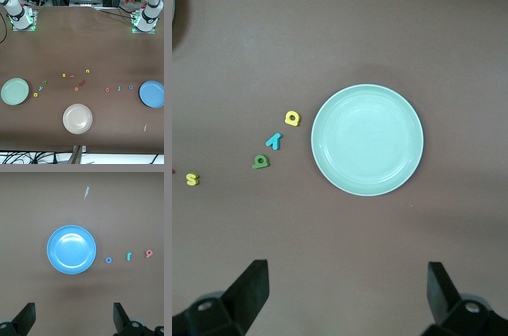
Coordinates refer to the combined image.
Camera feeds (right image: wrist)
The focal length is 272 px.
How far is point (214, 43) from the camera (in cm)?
48.4
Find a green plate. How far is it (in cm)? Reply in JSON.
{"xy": [367, 140], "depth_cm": 49.8}
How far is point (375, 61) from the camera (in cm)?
47.0
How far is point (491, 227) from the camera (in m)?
0.523
